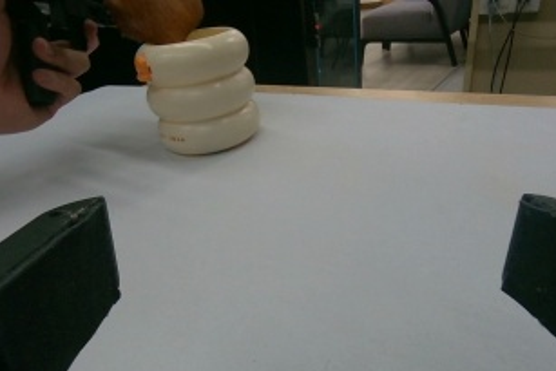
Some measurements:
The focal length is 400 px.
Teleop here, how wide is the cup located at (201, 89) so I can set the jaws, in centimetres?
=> About 9.8 centimetres
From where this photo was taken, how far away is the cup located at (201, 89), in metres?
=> About 0.340 metres
